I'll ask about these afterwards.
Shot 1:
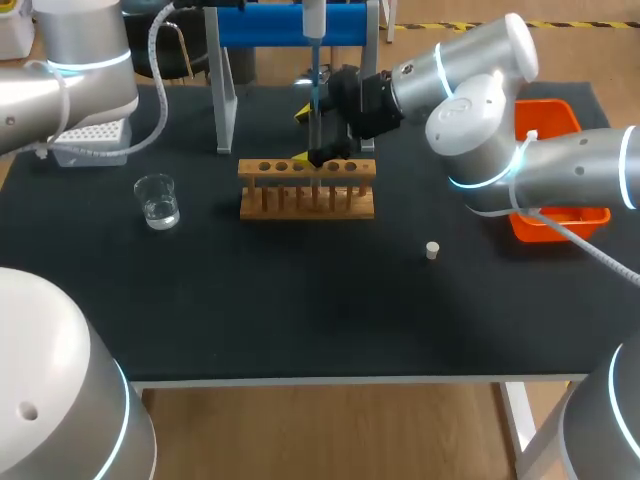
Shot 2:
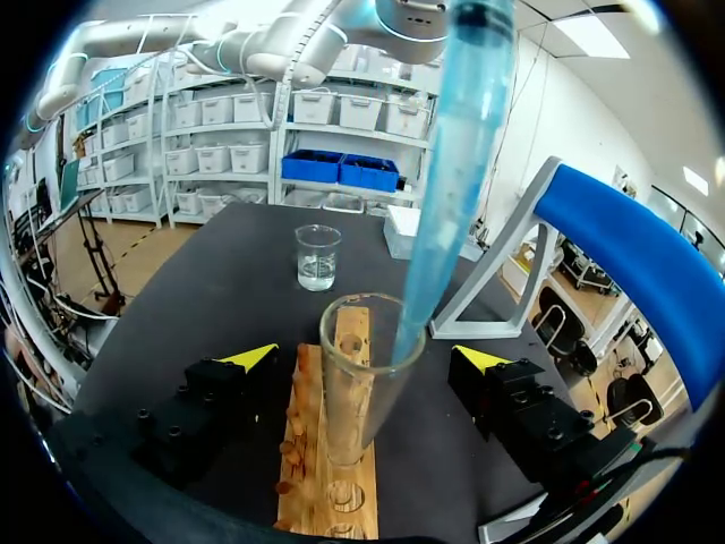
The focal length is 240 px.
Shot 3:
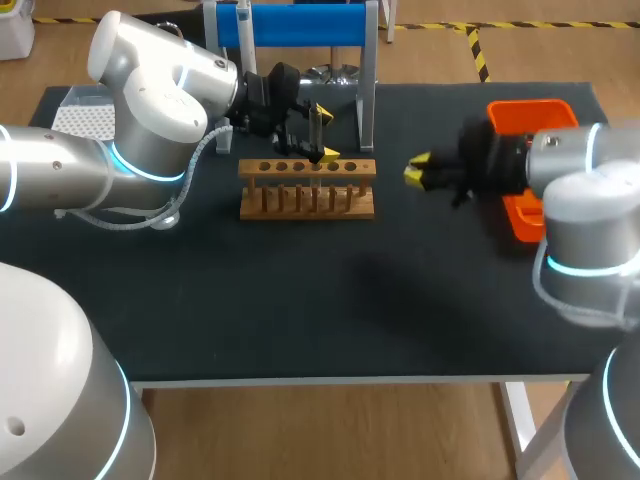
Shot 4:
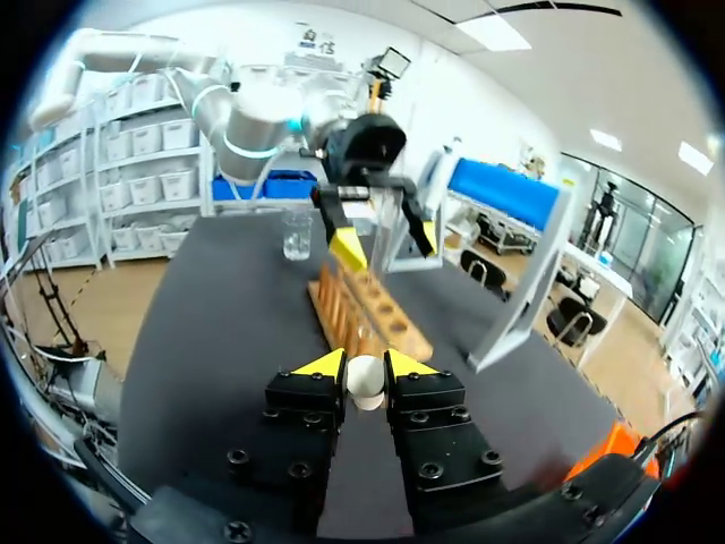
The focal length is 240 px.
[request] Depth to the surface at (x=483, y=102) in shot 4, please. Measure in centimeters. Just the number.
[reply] 259.2
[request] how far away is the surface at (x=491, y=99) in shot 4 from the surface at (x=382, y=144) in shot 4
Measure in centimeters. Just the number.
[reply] 383.9
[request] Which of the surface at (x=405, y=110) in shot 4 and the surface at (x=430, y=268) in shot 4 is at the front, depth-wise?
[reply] surface at (x=430, y=268) in shot 4
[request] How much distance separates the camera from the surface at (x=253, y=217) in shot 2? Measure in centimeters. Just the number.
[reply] 53.4
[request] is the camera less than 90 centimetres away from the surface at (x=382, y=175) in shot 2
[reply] Nope
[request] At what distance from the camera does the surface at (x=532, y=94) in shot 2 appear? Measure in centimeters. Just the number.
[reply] 160.1
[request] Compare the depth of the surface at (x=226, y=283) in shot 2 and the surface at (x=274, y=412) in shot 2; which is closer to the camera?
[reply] surface at (x=274, y=412) in shot 2
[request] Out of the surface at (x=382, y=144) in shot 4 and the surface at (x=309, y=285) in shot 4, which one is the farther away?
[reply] surface at (x=309, y=285) in shot 4
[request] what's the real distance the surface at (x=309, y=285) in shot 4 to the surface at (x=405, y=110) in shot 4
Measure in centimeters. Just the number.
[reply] 265.9
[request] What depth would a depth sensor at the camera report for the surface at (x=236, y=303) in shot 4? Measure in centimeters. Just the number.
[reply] 34.5
